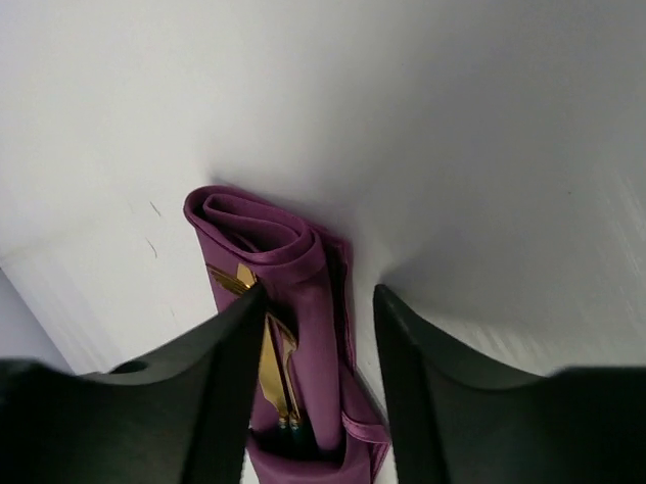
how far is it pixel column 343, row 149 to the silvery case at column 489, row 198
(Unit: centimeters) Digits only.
no silvery case in this image
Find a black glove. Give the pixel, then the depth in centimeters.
black glove not visible
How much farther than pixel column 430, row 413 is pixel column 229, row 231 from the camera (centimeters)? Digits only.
8.4
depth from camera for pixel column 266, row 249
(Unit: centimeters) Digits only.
15.2
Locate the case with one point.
column 304, row 302
